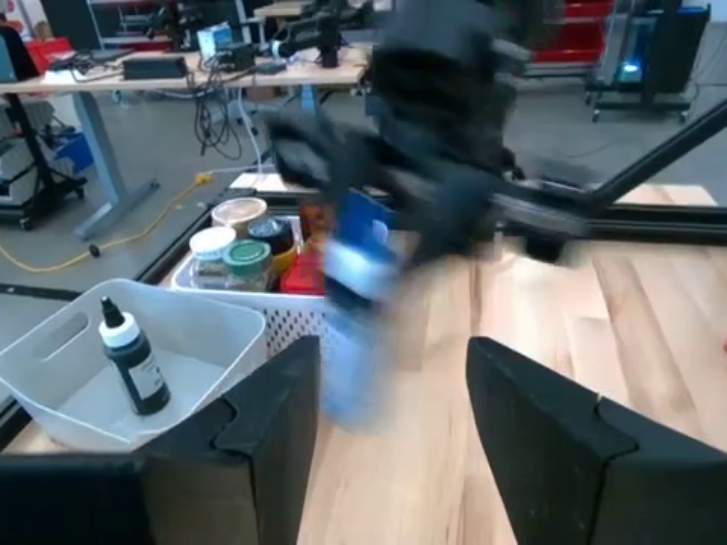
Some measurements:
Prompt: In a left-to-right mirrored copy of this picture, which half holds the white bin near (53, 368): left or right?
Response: right

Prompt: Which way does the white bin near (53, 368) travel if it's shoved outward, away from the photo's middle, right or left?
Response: left

